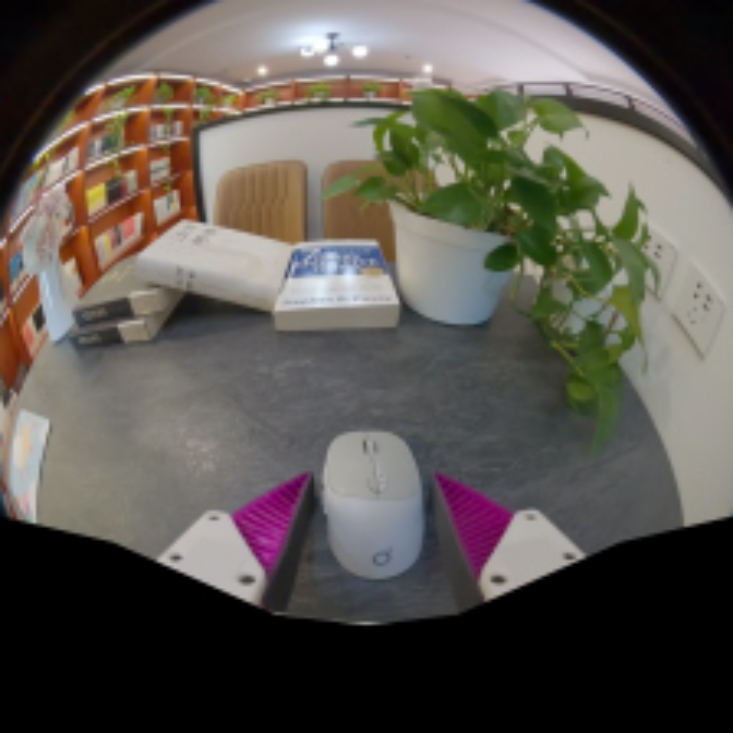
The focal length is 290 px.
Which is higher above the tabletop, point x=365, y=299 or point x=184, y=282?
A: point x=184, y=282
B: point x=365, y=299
A
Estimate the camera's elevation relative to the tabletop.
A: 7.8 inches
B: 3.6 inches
A
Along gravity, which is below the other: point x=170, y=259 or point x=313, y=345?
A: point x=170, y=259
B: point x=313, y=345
B
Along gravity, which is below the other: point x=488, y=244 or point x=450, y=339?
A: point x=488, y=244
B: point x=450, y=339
B
